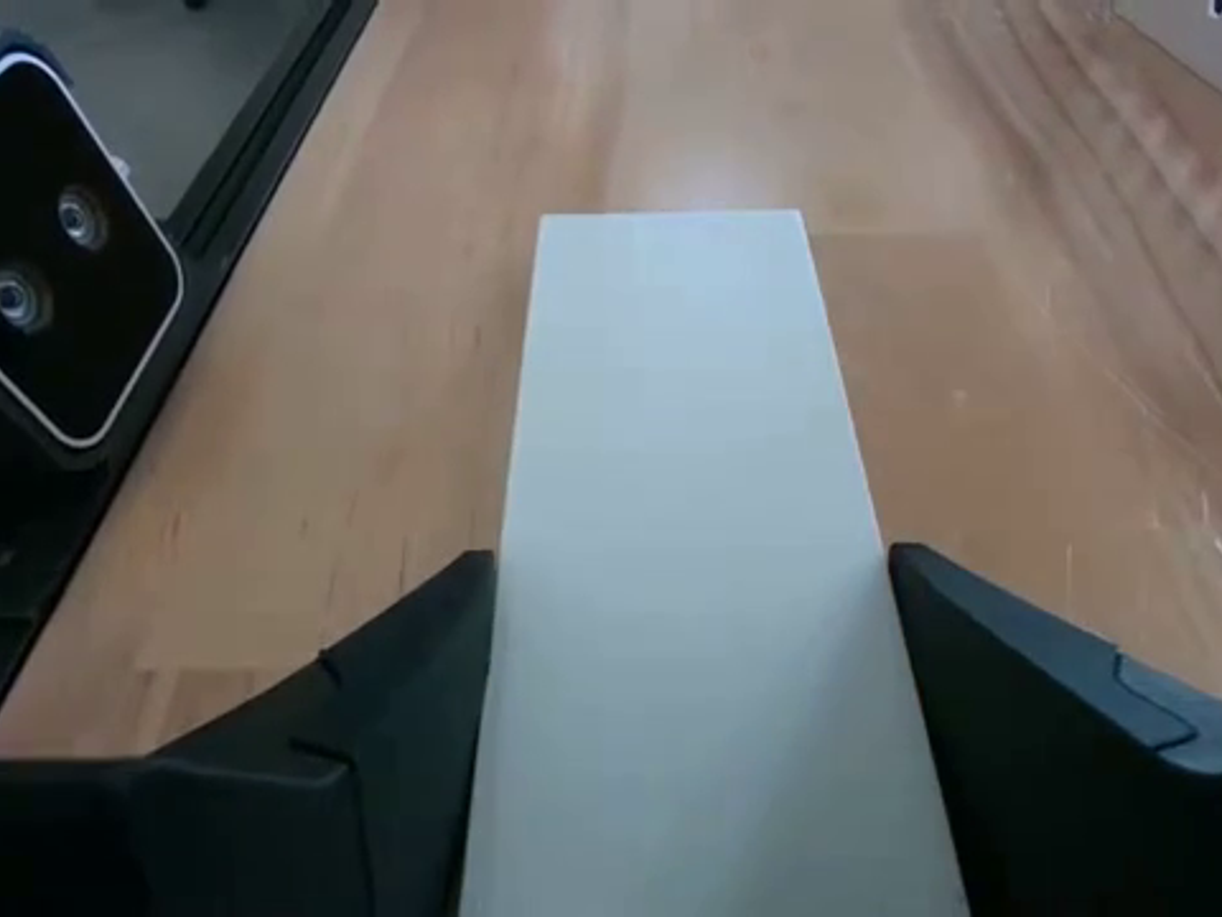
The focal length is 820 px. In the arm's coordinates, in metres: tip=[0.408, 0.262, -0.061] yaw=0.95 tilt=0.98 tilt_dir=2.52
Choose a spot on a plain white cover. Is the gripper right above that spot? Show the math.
Plain white cover: pixel (709, 785)
Going straight down, the gripper lands at: (723, 593)
Error right in the image ≈ -0.004 m
Error up in the image ≈ -0.027 m
Image right, in the arm's axes = (cos(yaw), sin(yaw)) = (cos(0.95), sin(0.95)) = (0.582, 0.813)
Image up, in the arm's axes = (-sin(yaw), cos(yaw)) = (-0.813, 0.582)
Move = error right × image right + error up × image up = -0.004 × (0.582, 0.813) + (-0.027) × (-0.813, 0.582) = (0.020, -0.019) m
New position = tip + move = (0.408, 0.262) + (0.020, -0.019) = (0.428, 0.243) m
Length of the move = √(0.020² + (-0.019)²) = 0.028 m
Lined up (within 0.02 m)? 0.028 ≥ 0.02, so no
